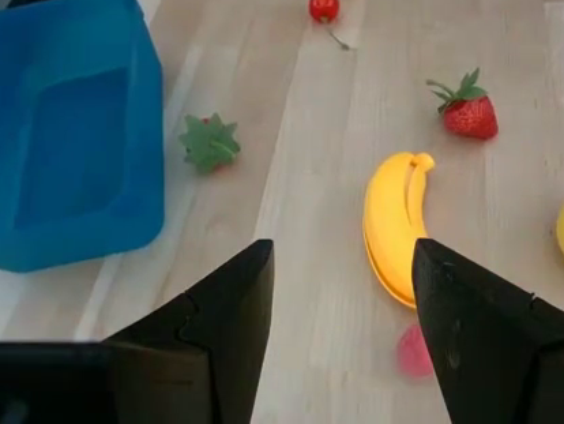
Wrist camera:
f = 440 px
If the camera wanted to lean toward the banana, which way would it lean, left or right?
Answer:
right
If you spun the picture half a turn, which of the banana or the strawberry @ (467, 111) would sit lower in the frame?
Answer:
the strawberry
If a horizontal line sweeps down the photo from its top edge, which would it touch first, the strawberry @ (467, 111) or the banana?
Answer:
the strawberry
